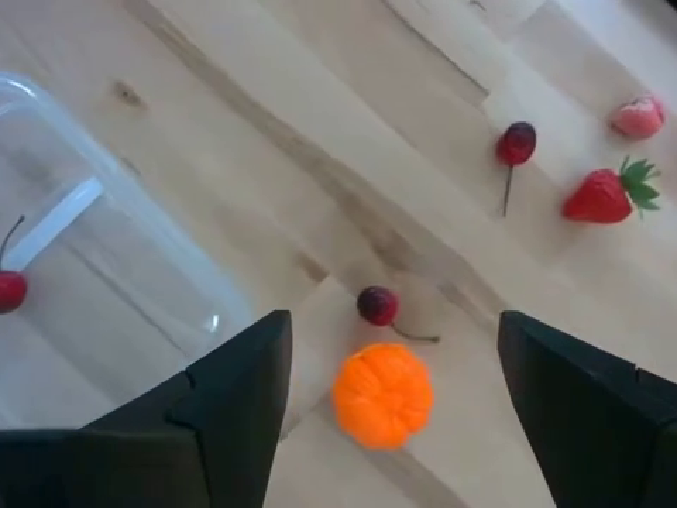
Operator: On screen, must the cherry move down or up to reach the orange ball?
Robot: down
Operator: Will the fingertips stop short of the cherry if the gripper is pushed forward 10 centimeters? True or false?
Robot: true
